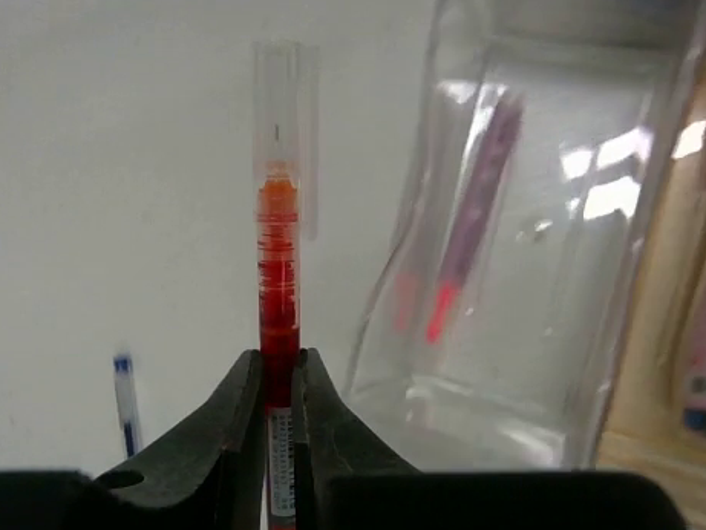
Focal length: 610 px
How far off is the spot at pixel (x=440, y=222) from whoever took this picture, in mm? 266
Is it the spot at pixel (x=124, y=88) or the spot at pixel (x=688, y=345) that's closer to the camera? spot at pixel (x=688, y=345)
How far is the spot at pixel (x=314, y=415) from me, looking through this camera, in mm? 98
So how far away from us is the spot at pixel (x=308, y=60) in this picture, in mm? 288
Report the depth value at the spot at pixel (x=552, y=123). I need it in mm. 252
